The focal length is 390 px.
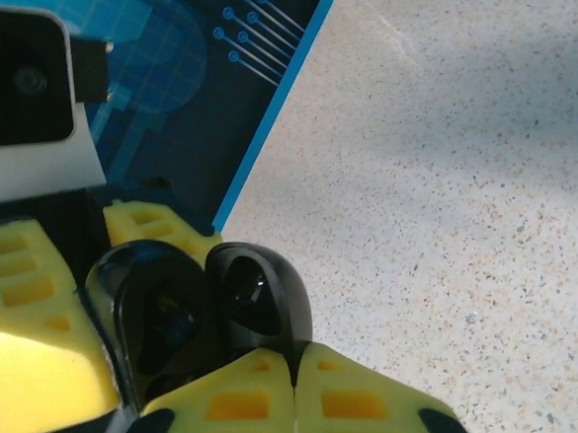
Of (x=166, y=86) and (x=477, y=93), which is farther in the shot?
(x=166, y=86)

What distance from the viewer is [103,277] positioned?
0.077m

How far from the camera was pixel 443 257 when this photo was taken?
1.004 feet

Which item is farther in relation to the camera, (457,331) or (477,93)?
(477,93)

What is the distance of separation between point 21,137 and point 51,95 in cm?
1.7

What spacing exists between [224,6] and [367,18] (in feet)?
0.819

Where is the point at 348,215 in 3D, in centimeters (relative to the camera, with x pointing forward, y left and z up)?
(41.6, -6.4, 0.1)

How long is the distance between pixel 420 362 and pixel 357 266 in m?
0.113

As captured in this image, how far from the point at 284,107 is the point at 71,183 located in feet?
1.753

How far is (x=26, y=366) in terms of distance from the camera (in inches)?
2.97

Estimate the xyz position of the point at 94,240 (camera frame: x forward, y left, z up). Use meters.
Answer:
(0.145, 0.073, -0.009)

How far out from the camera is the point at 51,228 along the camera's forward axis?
0.446 ft

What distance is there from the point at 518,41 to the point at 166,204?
1.100 feet

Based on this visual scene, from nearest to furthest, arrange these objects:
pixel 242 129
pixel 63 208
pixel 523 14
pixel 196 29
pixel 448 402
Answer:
pixel 63 208
pixel 448 402
pixel 523 14
pixel 196 29
pixel 242 129

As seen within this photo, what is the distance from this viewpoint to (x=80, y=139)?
0.145 metres

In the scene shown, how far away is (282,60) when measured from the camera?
0.712 meters

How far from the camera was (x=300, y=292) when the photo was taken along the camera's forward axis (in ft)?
0.286

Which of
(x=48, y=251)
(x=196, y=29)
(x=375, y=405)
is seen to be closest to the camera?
(x=375, y=405)

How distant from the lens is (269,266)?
8.2cm

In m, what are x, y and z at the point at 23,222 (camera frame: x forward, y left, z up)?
(0.113, 0.079, -0.002)

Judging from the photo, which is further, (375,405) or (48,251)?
(48,251)

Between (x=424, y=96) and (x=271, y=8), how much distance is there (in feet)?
1.351

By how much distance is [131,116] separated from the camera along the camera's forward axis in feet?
2.047
